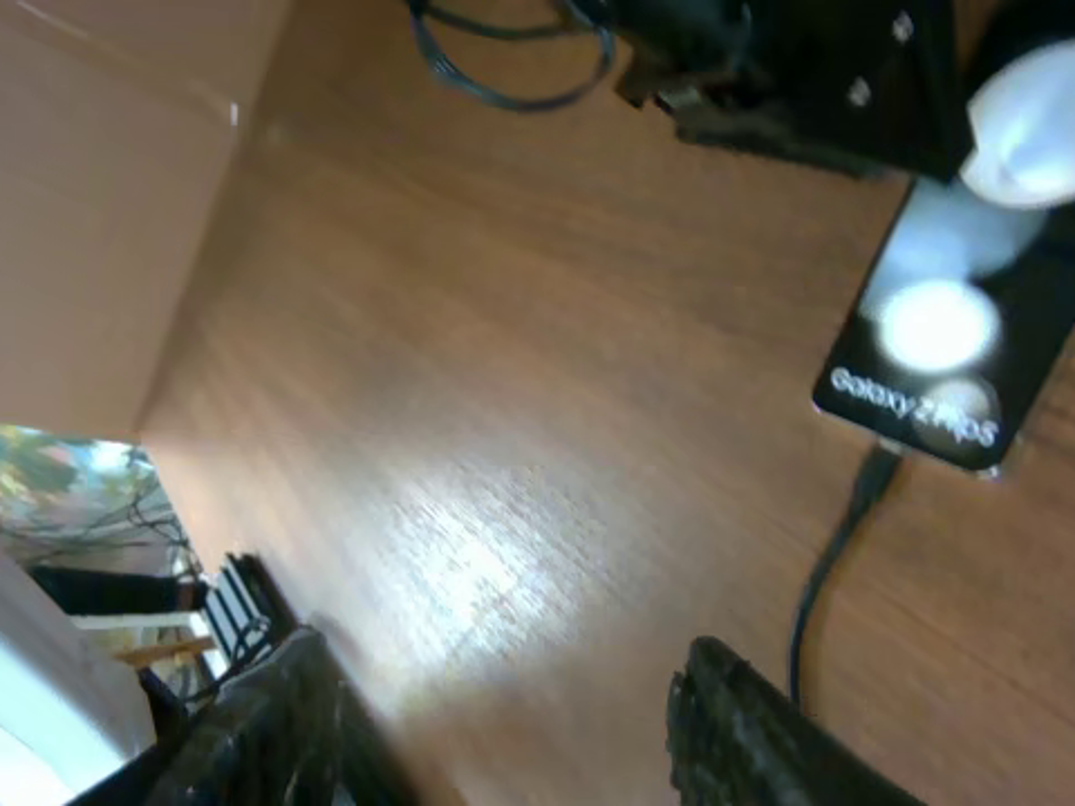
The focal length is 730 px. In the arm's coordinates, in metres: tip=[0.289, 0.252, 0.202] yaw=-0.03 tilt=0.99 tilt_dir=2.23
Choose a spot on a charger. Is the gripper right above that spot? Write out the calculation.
Charger: pixel (879, 473)
Spot straight below the gripper: (952, 629)
Error right in the image ≈ -0.017 m
Error up in the image ≈ 0.056 m
Image right, in the arm's axes = (cos(yaw), sin(yaw)) = (cos(-0.03), sin(-0.03)) = (1.000, -0.030)
Image up, in the arm's axes = (-sin(yaw), cos(yaw)) = (0.030, 1.000)
Move = error right × image right + error up × image up = -0.017 × (1.000, -0.030) + 0.056 × (0.030, 1.000) = (-0.015, 0.057) m
Target = tip + move = (0.289, 0.252) + (-0.015, 0.057) = (0.274, 0.309) m
Length of the move = √((-0.015)² + 0.057²) = 0.059 m
Lined up (within 0.02 m)? 0.059 ≥ 0.02, so no
